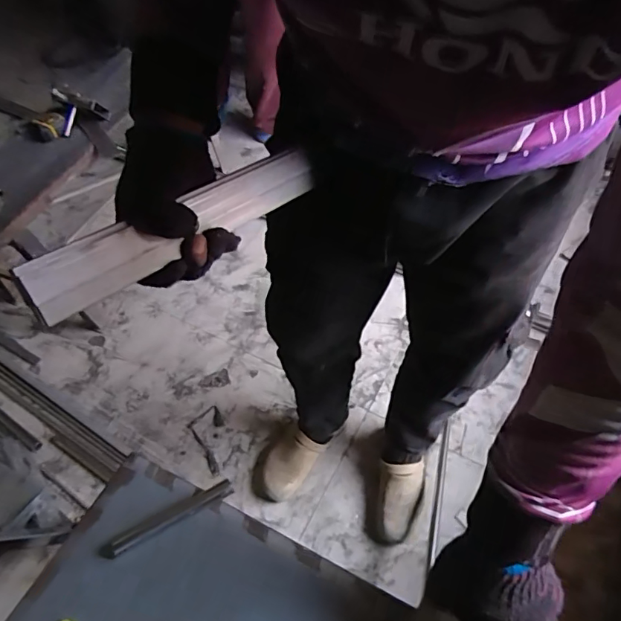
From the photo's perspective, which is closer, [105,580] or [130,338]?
[105,580]

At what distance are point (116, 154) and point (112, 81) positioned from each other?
0.280 meters

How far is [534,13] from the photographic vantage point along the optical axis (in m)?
0.220

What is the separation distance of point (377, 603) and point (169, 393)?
86.9 cm

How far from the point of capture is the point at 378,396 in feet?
3.937

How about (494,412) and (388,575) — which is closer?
(388,575)

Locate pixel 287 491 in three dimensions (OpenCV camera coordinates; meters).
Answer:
(-0.050, 0.396, 1.040)

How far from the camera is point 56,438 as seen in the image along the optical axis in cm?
117.2

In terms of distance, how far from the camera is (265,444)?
1137 millimetres

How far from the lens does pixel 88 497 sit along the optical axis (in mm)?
1081

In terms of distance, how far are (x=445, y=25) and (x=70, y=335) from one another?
1.370 metres

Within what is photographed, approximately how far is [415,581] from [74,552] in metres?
0.683

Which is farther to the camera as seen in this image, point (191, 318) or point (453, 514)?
point (191, 318)

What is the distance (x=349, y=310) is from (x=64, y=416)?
2.928 feet

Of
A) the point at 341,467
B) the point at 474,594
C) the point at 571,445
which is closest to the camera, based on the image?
the point at 571,445

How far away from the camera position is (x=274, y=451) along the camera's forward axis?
1064mm

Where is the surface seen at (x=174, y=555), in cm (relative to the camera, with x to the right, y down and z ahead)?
(-15.0, 27.0, 52.5)

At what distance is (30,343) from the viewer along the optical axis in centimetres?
135.3

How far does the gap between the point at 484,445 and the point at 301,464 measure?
0.431m

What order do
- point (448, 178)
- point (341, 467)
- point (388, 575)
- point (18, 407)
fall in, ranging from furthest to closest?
point (18, 407) → point (341, 467) → point (388, 575) → point (448, 178)

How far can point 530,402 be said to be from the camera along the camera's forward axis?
345 mm

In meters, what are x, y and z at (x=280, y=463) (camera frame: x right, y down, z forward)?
(-0.067, 0.338, 1.052)

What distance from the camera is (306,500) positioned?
1.059 meters
